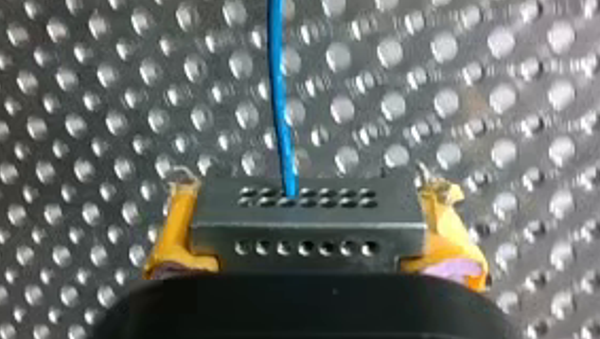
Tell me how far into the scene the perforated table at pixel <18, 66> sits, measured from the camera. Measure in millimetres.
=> The estimated depth of the perforated table at pixel <18, 66> from the camera is 283mm.
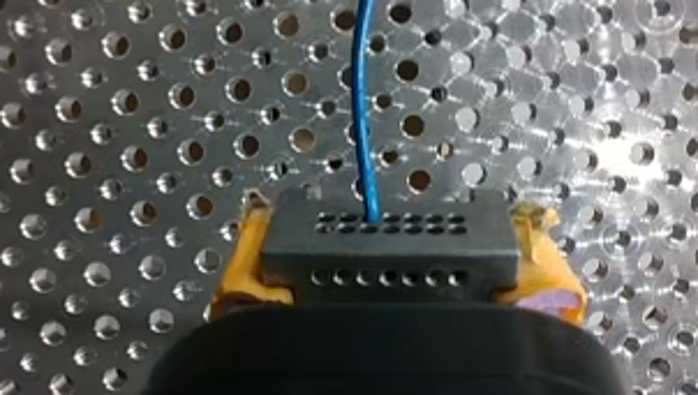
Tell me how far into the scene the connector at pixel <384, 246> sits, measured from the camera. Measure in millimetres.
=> The estimated depth of the connector at pixel <384, 246> from the camera is 116mm.
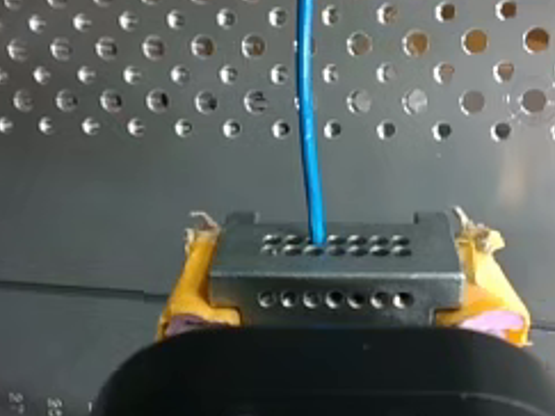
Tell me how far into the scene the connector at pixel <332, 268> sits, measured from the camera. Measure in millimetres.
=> The estimated depth of the connector at pixel <332, 268> from the camera is 116mm.
